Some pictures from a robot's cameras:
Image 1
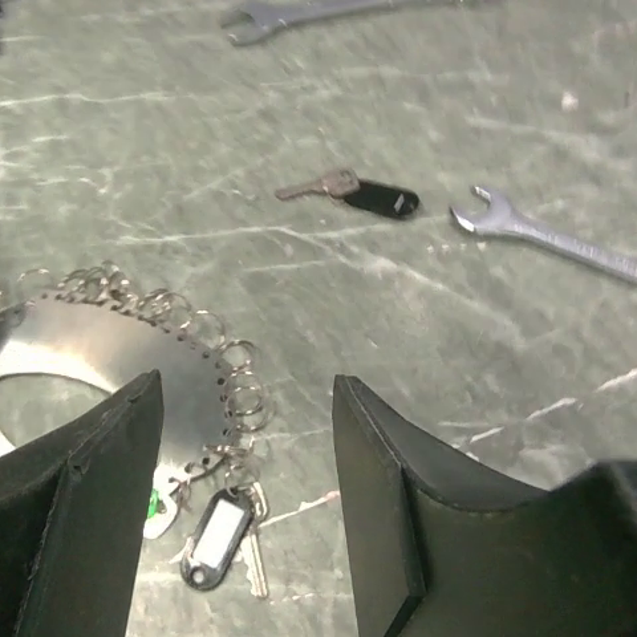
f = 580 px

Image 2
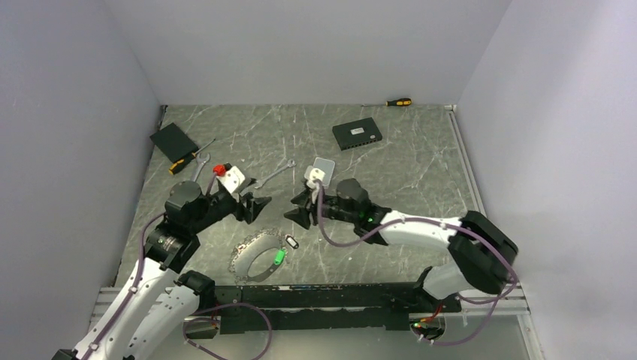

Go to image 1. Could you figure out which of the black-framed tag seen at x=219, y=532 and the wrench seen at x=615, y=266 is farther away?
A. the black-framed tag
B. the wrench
B.
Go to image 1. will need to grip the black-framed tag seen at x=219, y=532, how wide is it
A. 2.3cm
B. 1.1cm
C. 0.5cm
A.
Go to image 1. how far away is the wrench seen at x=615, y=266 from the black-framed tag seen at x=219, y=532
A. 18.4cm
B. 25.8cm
B.
